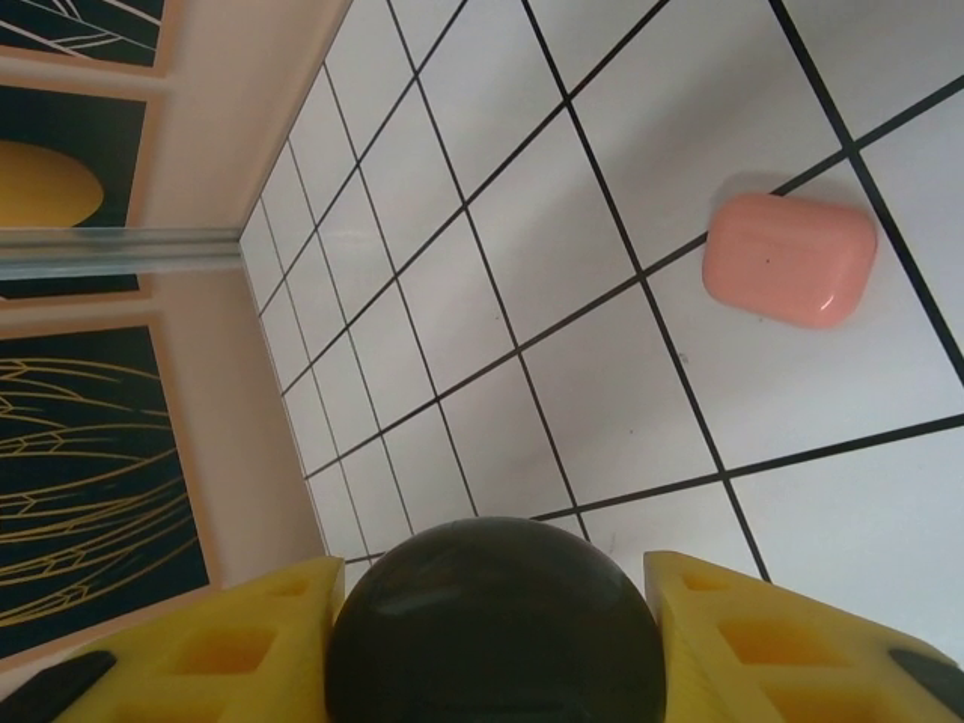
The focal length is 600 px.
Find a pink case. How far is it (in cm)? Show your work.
Pixel: (788, 259)
Endpoints: (707, 247), (868, 273)
Size in pixels = √((868 - 707)² + (273 - 247)²) = 163 px
Actual size ≈ 5.7 cm
Depth = focal length · actual size / size in pixels = 600 · 5.7 / 163 = 21.0 cm
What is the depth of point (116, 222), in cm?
67.3
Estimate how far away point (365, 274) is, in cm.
49.3
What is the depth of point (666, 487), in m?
0.29
